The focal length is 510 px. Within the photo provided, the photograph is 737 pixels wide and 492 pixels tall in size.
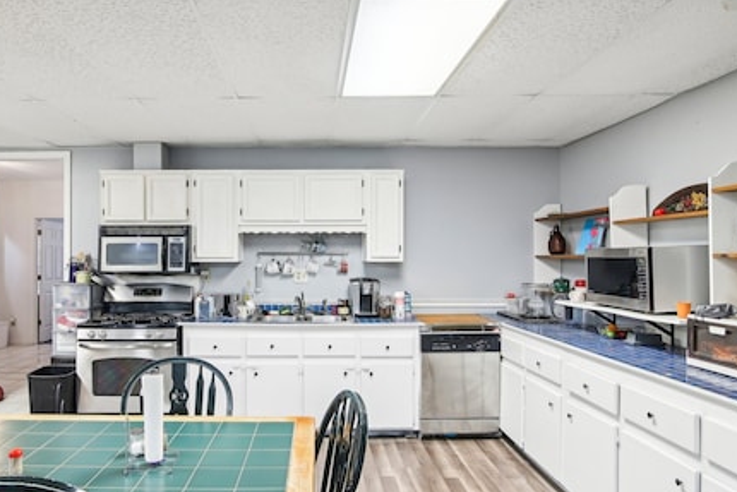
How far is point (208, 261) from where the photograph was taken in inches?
168

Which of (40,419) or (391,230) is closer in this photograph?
(40,419)

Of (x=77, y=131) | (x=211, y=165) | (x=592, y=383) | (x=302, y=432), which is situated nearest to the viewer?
(x=302, y=432)

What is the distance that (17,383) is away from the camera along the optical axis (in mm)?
5183

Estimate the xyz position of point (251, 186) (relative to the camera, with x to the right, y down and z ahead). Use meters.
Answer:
(-1.00, -0.50, 4.24)

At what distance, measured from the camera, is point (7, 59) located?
2.32 metres

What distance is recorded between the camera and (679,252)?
2.94 metres

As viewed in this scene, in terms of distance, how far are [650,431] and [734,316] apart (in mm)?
615

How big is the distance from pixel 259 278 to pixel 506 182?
2.38 m

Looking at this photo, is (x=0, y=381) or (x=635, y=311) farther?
(x=0, y=381)

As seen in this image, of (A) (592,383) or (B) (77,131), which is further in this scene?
(B) (77,131)

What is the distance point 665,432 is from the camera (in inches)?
89.6

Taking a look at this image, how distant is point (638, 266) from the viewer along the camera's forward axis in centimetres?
308

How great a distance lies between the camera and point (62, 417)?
205cm

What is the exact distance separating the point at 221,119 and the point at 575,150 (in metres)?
2.97

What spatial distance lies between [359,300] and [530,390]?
4.81 ft

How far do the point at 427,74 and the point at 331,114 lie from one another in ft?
2.83

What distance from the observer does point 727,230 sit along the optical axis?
267cm

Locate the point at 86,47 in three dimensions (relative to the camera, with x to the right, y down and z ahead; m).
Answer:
(-1.30, -0.91, 2.23)

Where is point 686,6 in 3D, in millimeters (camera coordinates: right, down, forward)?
(1201, -919, 2155)

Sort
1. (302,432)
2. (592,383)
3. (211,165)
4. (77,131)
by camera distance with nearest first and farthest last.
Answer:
1. (302,432)
2. (592,383)
3. (77,131)
4. (211,165)

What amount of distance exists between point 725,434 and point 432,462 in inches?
77.7

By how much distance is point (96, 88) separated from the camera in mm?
2791
